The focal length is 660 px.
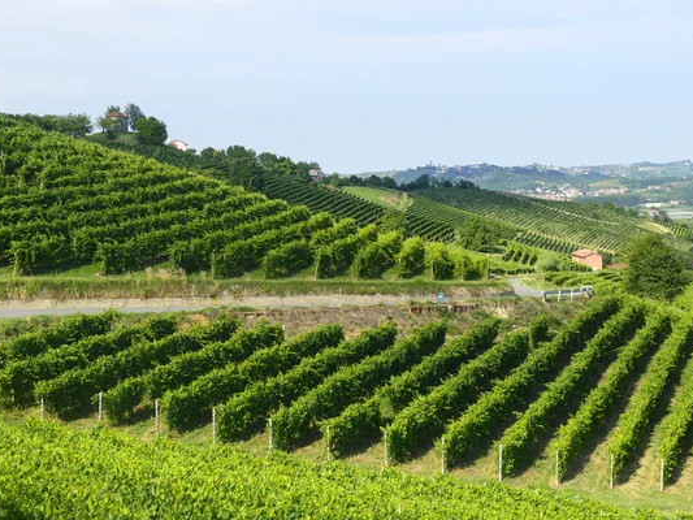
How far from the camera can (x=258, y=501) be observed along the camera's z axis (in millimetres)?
14447

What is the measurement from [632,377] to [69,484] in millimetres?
28715

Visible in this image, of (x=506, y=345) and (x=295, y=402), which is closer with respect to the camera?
(x=295, y=402)

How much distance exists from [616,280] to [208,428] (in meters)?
53.1

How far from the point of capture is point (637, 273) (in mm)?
60748

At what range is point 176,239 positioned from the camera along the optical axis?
4499cm

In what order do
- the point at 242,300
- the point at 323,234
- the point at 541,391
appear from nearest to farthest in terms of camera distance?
the point at 541,391
the point at 242,300
the point at 323,234

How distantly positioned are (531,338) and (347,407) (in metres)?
14.9

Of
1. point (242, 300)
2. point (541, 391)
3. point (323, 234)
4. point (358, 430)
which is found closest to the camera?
point (358, 430)

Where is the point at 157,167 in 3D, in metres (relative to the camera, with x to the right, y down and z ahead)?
(-16.54, -8.15, 57.80)

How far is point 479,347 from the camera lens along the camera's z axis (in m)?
34.4

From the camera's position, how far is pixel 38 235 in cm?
4105

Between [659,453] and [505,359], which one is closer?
[659,453]

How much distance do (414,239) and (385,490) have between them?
34.2m

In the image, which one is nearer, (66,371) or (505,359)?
(66,371)

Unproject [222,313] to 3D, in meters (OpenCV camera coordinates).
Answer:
(-6.51, 2.84, 34.78)

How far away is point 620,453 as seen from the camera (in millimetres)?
23706

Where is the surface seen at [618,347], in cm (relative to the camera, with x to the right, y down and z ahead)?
(1517, 490, 3732)

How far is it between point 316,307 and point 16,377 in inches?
706

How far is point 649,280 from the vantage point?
59887mm

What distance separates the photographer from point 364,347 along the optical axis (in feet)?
102

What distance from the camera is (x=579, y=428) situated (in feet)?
81.7

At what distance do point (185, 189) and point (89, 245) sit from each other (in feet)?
43.8
